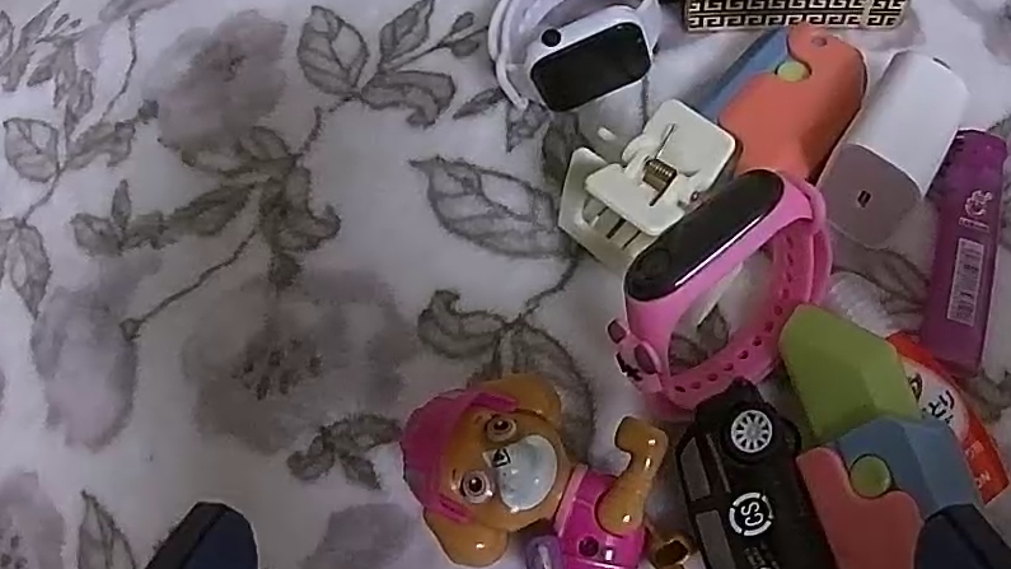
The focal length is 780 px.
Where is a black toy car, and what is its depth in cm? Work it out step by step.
Position in the image: (763, 546)
Edge pixels: (701, 549), (814, 516)
Apparent span = √((814 − 701)² + (549 − 516)²) = 118 px
True span ≈ 2.6 cm
Distance = focal length × true span ÷ apparent span = 780 × 2.6 ÷ 118 = 17.2 cm
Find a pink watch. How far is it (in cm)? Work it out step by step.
Position in the image: (771, 213)
Edge pixels: (630, 377), (825, 210)
Apparent span = √((825 − 630)² + (377 − 210)²) = 257 px
True span ≈ 6.1 cm
Distance = focal length × true span ÷ apparent span = 780 × 6.1 ÷ 257 = 18.5 cm
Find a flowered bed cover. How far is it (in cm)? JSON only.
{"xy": [141, 178], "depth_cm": 24.8}
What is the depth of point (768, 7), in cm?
24.0
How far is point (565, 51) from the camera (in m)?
0.216
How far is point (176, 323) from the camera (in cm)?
22.4
